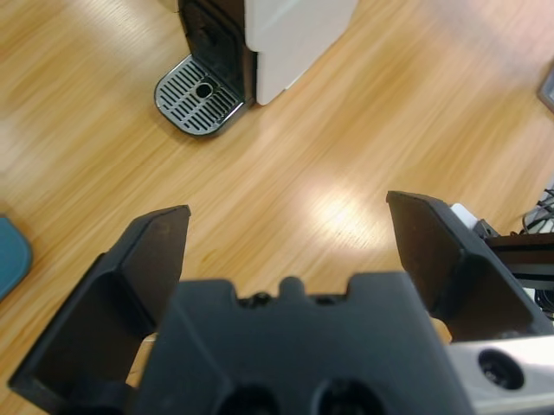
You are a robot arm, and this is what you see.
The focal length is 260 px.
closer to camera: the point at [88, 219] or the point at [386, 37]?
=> The point at [88, 219] is closer.
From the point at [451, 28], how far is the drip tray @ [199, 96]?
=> roughly 398 millimeters
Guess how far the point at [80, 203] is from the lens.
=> The depth is 283 millimeters.
